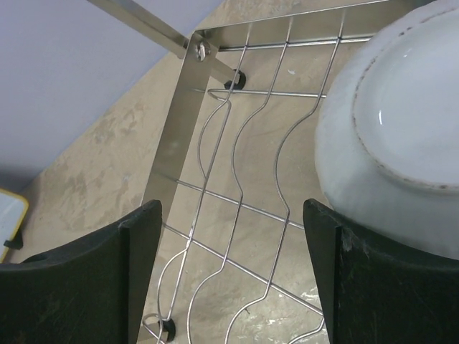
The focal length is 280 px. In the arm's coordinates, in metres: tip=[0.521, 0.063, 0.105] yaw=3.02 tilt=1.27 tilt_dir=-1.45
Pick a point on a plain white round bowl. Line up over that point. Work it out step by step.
Plain white round bowl: at (388, 129)
Going straight down, the gripper lands at: (305, 222)
Error right in the picture ≈ 0.081 m
Error up in the picture ≈ 0.010 m
Picture right, in the arm's axes = (cos(yaw), sin(yaw)) = (cos(3.02), sin(3.02)) = (-0.993, 0.121)
Picture up, in the arm's axes = (-sin(yaw), cos(yaw)) = (-0.121, -0.993)
Move = error right × picture right + error up × picture up = 0.081 × (-0.993, 0.121) + 0.010 × (-0.121, -0.993) = (-0.082, 0.000) m
Target = tip + move = (0.521, 0.063) + (-0.082, 0.000) = (0.439, 0.063) m
Distance to move = √((-0.082)² + 0.000²) = 0.082 m
Lined up before the move (within 0.02 m)? 0.082 ≥ 0.02, so no
